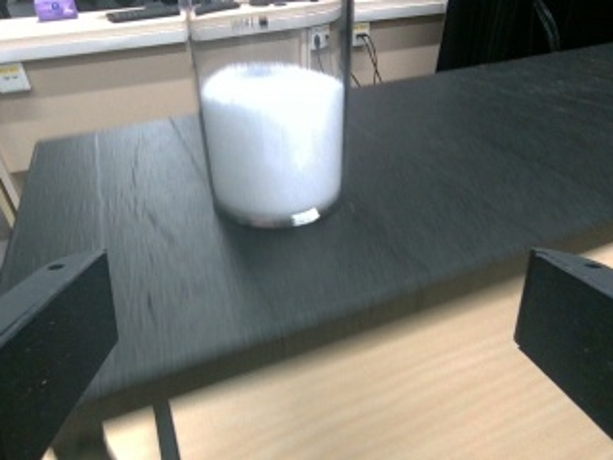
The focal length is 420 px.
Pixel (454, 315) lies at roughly 0.4 m from the camera.
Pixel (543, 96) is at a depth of 0.3 m.
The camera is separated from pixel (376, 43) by 1.7 m.
